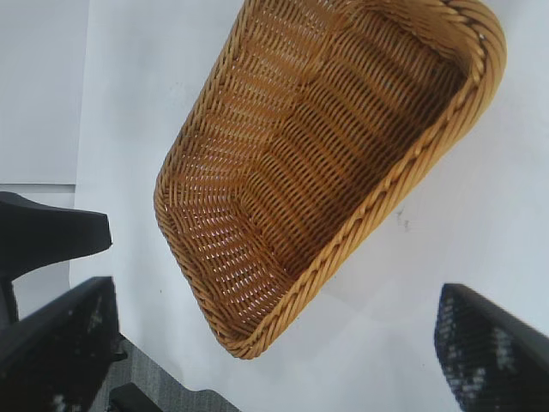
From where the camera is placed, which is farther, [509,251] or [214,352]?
[214,352]

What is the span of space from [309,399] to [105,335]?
332 millimetres

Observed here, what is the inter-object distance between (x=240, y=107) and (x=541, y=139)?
0.215 m

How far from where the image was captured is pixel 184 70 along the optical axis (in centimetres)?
50.9

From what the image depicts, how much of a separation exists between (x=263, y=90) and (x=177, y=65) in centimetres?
20.0

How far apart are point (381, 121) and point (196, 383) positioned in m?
0.369

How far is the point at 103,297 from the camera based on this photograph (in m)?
0.110

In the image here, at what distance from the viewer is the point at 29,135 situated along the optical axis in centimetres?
65.1

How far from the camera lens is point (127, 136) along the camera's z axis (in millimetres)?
599

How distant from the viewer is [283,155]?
400 mm

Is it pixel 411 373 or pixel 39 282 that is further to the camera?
pixel 39 282

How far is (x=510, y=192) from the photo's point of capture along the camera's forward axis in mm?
277

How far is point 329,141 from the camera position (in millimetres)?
366

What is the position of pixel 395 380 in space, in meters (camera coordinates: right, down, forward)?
(0.091, 0.138, 0.336)

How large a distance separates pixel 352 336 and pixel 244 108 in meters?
0.207

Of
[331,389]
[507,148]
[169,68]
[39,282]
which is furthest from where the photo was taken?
[39,282]

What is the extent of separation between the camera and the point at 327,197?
370mm

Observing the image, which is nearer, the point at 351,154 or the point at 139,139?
the point at 351,154

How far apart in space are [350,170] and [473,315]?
25.8 cm

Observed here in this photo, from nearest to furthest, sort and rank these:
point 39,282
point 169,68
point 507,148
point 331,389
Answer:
point 507,148 → point 331,389 → point 169,68 → point 39,282

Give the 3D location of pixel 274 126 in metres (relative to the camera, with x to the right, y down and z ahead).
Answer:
(-0.001, -0.065, 0.387)

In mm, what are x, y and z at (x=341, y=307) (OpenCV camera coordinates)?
(56, 90, 365)

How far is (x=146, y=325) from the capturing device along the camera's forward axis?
58.0 cm
